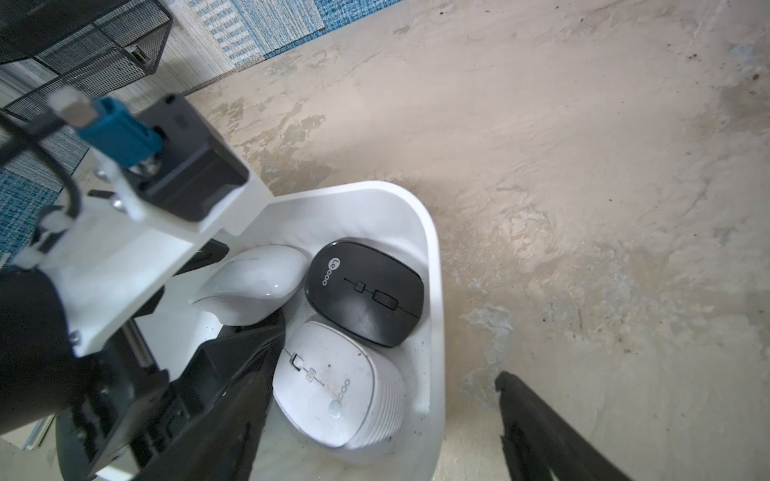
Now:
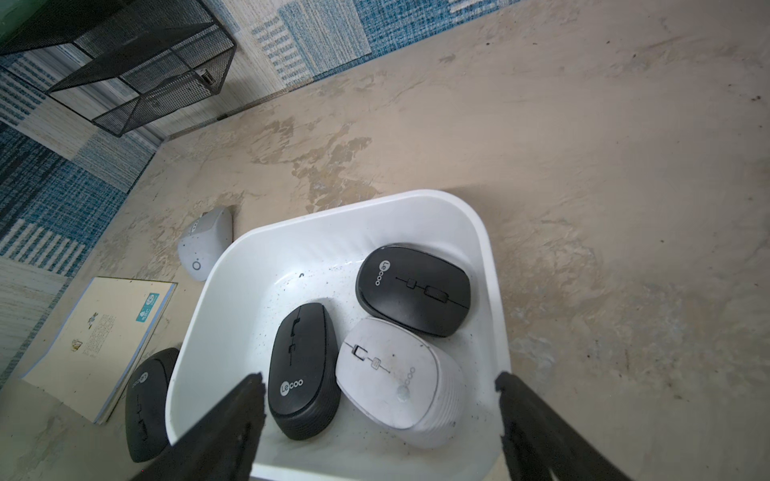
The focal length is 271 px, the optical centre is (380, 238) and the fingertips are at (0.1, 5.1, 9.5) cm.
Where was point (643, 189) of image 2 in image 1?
[592, 150]
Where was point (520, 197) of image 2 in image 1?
[475, 166]
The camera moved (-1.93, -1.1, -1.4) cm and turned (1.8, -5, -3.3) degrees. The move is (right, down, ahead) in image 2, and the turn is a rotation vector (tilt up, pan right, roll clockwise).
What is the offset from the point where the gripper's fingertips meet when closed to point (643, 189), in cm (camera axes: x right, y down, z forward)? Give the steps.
Same point in image 1: (592, 150)
Lens distortion: small, but non-square pixels can throw off triangulation
Estimated depth ≈ 20.3 cm
Right of the camera ≈ 19.9 cm
Down from the camera ≈ -3.4 cm
From the fingertips = (right, down, depth) - fingertips = (19.9, -3.4, 20.3) - (0.1, 5.1, 9.5) = (19.8, -8.5, 10.8) cm
Is that point where the fingertips would close? no
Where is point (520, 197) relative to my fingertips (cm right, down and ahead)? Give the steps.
Same point in image 1: (475, 166)
Lens distortion: small, but non-square pixels can throw off triangulation
Estimated depth ≈ 24.0 cm
Right of the camera ≈ 12.4 cm
Down from the camera ≈ -3.4 cm
From the fingertips = (right, down, depth) - fingertips = (12.4, -3.4, 24.0) - (0.1, 5.1, 9.5) = (12.3, -8.5, 14.5) cm
Is that point where the fingertips would close? no
